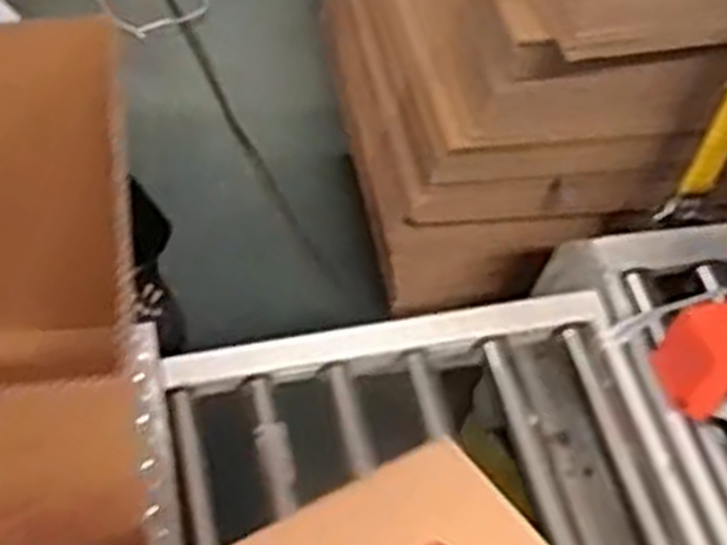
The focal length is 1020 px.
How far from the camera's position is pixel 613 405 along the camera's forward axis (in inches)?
38.85

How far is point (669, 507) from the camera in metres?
0.921

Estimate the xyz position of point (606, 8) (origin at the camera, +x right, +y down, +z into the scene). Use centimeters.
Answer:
(20.0, -22.7, 91.8)

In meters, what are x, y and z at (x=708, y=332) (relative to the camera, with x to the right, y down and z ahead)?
(0.271, 0.046, 0.913)

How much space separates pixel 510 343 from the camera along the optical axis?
3.244 feet

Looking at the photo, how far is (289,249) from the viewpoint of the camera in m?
1.596

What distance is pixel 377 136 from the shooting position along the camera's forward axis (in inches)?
50.39

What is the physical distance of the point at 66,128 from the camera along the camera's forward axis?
711 mm

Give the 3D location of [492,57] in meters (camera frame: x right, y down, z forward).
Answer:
(0.122, -0.216, 1.049)

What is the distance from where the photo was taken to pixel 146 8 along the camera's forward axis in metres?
1.818

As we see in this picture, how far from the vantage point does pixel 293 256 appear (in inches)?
62.47

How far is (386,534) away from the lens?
0.604m

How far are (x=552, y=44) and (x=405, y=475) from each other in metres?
0.495

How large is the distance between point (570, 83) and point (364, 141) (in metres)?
0.343

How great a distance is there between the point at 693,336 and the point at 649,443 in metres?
0.103

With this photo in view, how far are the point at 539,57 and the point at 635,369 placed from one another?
0.296 meters
